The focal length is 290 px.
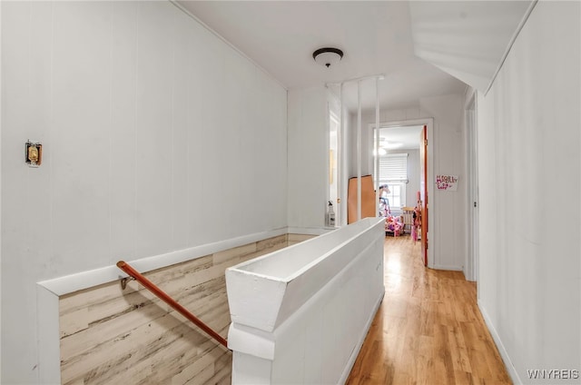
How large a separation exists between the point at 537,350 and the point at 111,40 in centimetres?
257

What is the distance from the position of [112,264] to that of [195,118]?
1072 mm

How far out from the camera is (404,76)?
3193 millimetres

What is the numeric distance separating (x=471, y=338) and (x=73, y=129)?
9.71ft

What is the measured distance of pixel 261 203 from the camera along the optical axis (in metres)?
2.89

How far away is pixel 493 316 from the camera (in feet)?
7.35

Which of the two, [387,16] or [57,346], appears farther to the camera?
[387,16]

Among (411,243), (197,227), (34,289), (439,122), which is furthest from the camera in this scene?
(411,243)

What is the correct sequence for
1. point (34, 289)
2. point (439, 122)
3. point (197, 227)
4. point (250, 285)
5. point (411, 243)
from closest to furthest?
point (250, 285) < point (34, 289) < point (197, 227) < point (439, 122) < point (411, 243)

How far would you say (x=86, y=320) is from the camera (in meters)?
1.37

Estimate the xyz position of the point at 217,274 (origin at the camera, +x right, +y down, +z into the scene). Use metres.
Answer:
(-0.56, 0.63, 2.22)

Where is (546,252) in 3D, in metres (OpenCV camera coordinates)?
(1.08, 0.26, 1.23)

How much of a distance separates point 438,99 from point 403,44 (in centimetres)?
188

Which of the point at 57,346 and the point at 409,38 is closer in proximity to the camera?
the point at 57,346

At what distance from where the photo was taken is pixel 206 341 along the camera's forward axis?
206 centimetres

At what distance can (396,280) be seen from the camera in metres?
3.75

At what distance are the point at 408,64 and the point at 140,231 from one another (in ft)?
9.14

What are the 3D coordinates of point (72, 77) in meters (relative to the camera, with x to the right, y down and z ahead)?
(-1.01, -0.53, 1.33)

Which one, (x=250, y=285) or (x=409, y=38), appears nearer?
(x=250, y=285)

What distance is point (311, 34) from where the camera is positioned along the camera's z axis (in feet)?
7.48

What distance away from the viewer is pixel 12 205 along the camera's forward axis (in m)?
1.13

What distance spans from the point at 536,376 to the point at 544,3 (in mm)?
1653

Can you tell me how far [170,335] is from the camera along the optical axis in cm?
178
